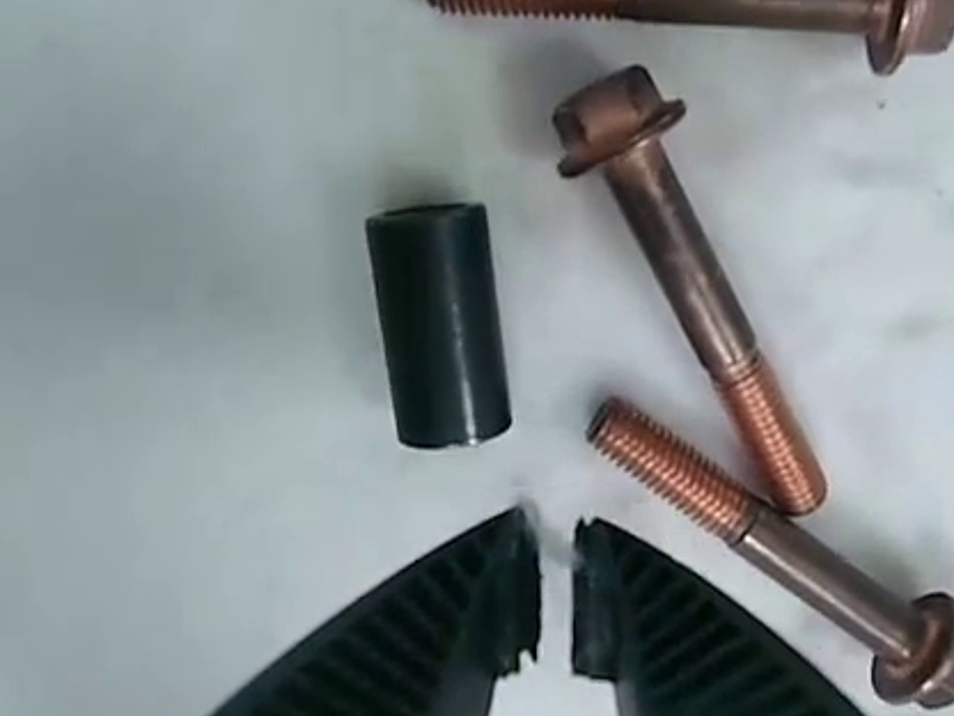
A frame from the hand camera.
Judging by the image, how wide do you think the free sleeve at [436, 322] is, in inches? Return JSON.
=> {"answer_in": 0.7}
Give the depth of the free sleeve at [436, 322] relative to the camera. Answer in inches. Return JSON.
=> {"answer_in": 5.8}
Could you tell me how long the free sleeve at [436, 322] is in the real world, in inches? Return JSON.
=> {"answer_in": 1.4}
